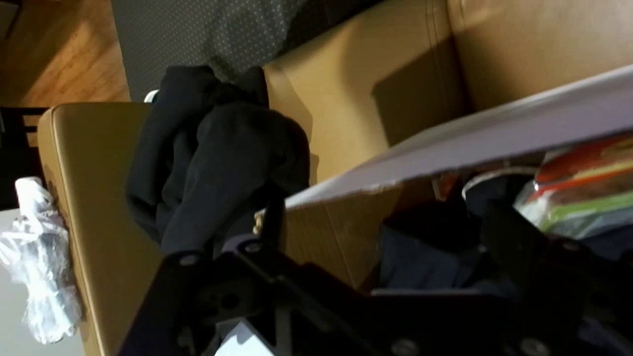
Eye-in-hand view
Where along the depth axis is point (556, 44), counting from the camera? 34.2 cm
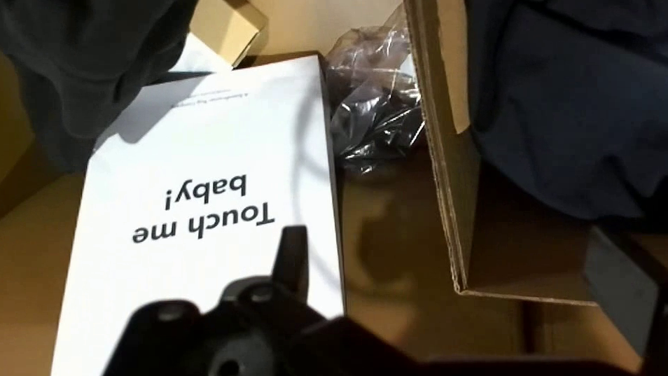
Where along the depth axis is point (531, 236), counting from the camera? 39.3 cm
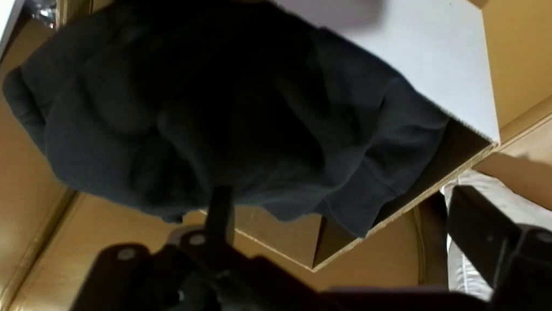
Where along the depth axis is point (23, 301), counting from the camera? 46.3 cm
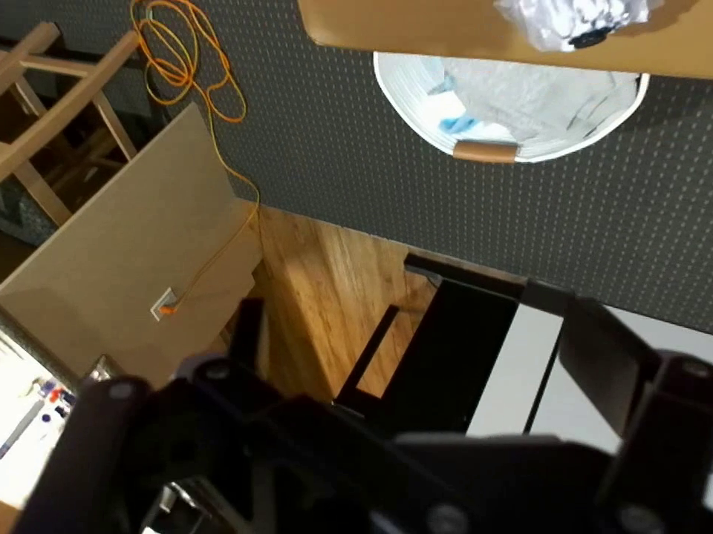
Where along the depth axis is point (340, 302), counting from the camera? 243.5 cm
